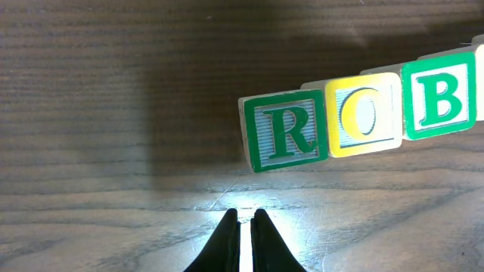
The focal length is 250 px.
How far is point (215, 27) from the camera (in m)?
0.11
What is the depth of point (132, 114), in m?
0.11
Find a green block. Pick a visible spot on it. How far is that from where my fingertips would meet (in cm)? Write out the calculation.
Where the fingertips would meet: pixel (241, 223), depth ≈ 9.5 cm
Green block: pixel (439, 78), depth ≈ 9.3 cm
Ahead = object depth − fingertip depth = 9.3 − 9.5 = -0.2 cm
Right of the fingertips ≈ 7.6 cm
Down from the fingertips ≈ -5.6 cm
Straight-line distance = √(ahead² + right² + down²) = √((-0.2)² + 7.6² + (-5.6)²) = 9.4 cm
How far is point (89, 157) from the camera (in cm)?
11.5
